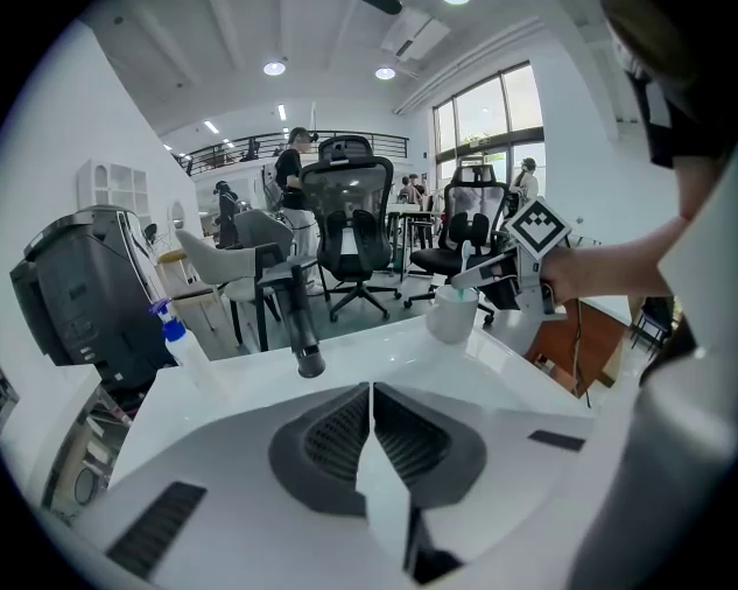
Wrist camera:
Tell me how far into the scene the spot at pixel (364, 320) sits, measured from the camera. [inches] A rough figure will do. 50 in, roughly.
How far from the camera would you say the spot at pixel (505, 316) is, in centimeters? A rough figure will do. Maybe 122 cm.
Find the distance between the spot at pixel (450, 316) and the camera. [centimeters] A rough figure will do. That's 30 cm.
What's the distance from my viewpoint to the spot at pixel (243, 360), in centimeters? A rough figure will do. Close to 28 cm.
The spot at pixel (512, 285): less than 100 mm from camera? no
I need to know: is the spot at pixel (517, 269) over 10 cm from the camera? yes
